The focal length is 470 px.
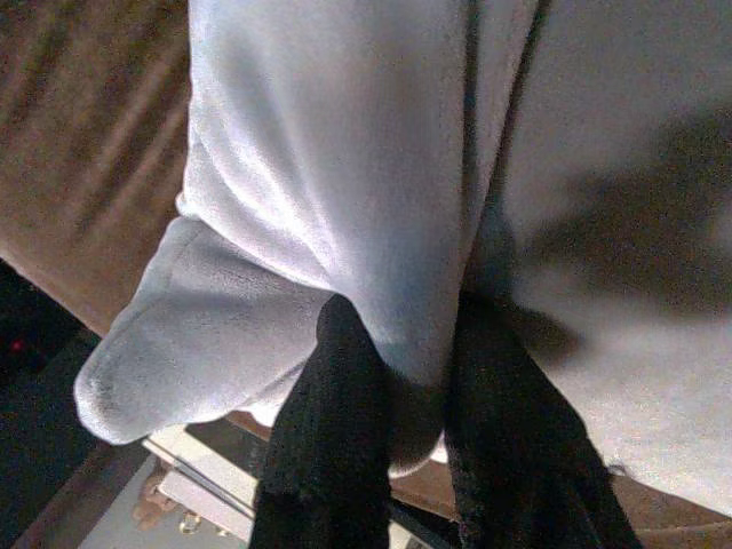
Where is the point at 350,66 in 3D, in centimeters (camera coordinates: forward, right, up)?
(6.0, -0.3, 2.7)

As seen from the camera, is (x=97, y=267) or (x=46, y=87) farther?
(x=97, y=267)

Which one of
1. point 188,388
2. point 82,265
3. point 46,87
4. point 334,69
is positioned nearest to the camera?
point 334,69

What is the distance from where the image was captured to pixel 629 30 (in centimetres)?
6.3

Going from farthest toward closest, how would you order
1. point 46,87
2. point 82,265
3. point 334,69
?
point 82,265, point 46,87, point 334,69

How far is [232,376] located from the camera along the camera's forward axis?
11.0 cm

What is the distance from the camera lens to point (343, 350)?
0.068m

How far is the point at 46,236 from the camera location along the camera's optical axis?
0.375 m

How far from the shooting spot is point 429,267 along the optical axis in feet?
0.223

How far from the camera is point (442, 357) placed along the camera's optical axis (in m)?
0.071

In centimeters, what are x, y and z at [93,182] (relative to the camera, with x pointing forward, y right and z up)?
(35.8, -21.6, 7.3)

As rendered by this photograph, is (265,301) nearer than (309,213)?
No

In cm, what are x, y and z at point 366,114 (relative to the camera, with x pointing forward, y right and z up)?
(6.2, -0.1, 2.2)

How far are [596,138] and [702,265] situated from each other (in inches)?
1.20

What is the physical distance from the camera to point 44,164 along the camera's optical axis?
1.141ft

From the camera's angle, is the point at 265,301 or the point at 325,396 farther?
the point at 265,301

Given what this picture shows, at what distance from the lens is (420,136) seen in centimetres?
6.4

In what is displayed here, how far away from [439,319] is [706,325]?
5.5 centimetres

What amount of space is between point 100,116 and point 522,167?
1.191 ft

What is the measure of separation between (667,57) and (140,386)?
108 millimetres

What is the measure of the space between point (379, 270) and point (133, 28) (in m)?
0.360

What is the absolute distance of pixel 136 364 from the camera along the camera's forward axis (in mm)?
97

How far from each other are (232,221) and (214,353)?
1.25 inches
